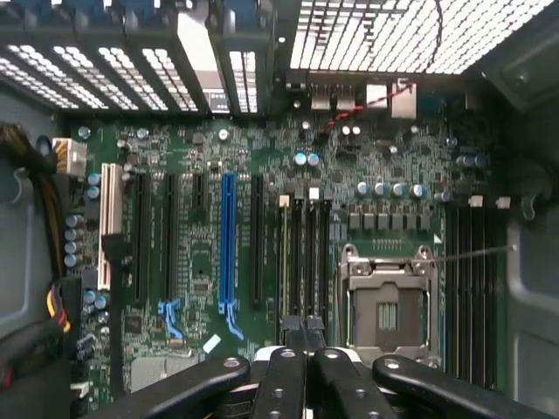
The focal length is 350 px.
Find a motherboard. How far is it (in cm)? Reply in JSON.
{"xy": [253, 223], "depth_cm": 24.3}
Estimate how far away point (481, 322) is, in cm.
25.2
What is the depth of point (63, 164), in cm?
22.1
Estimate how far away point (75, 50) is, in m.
0.158
